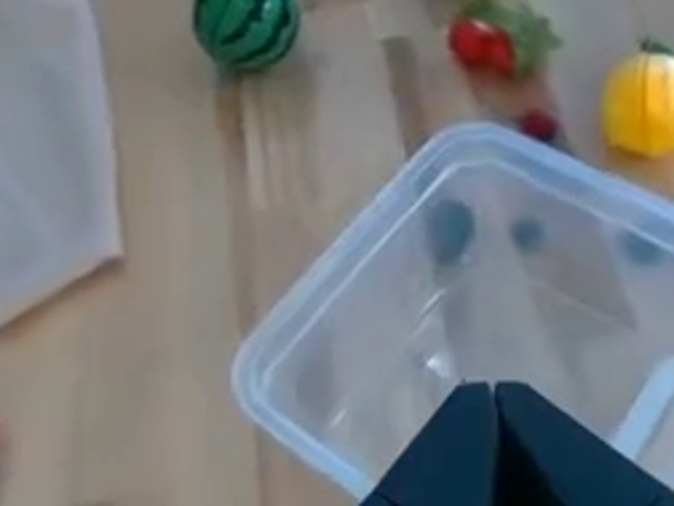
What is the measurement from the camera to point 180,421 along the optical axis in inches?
15.85

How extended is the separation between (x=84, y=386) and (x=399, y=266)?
16.2 centimetres

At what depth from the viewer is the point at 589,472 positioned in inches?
3.00

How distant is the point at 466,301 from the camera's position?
16.25 inches

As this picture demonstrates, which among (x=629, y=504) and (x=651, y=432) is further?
(x=651, y=432)

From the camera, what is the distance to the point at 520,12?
522 millimetres

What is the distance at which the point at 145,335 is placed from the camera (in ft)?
1.421

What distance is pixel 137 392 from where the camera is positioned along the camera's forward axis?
0.415 metres

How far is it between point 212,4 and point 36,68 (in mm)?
131

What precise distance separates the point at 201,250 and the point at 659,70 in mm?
253

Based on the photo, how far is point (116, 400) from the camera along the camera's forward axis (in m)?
0.415

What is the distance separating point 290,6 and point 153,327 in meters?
0.204

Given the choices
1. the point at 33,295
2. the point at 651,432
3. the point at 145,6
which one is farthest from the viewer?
the point at 145,6

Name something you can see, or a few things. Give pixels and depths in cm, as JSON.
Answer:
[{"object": "tupperware", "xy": [522, 349], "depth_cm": 39.3}]

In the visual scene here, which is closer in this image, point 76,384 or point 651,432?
point 651,432

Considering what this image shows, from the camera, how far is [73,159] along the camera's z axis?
1.645 feet

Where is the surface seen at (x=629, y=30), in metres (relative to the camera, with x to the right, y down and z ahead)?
(0.173, -0.131, 0.499)

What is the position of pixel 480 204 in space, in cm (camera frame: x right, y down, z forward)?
(7.4, -2.5, 44.1)
